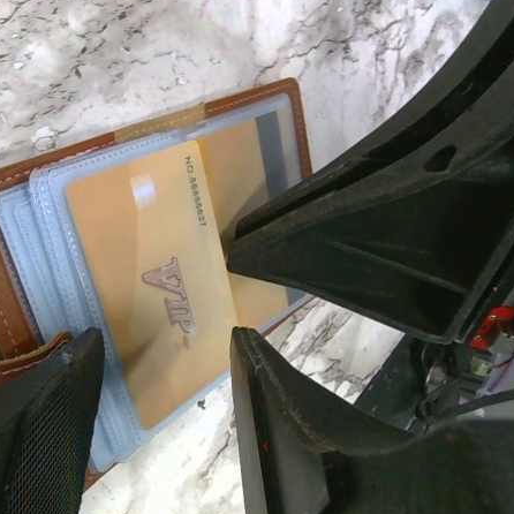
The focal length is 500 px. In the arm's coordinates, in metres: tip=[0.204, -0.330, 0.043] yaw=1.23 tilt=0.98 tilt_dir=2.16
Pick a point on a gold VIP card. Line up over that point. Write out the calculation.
Gold VIP card: at (159, 287)
Going straight down, the gripper lands at: (137, 328)
Error right in the picture: about 0.009 m
Error up in the picture: about 0.012 m
Picture right, in the arm's axes = (cos(yaw), sin(yaw)) = (cos(1.23), sin(1.23)) = (0.334, 0.942)
Picture up, in the arm's axes = (-sin(yaw), cos(yaw)) = (-0.942, 0.334)
Move = error right * picture right + error up * picture up = 0.009 * (0.334, 0.942) + 0.012 * (-0.942, 0.334) = (-0.008, 0.012) m
New position = tip + move = (0.204, -0.330) + (-0.008, 0.012) = (0.196, -0.318) m
Distance to move = sqrt((-0.008)^2 + 0.012^2) = 0.014 m
Lined up before moving (within 0.02 m)? 0.014 < 0.02, so yes
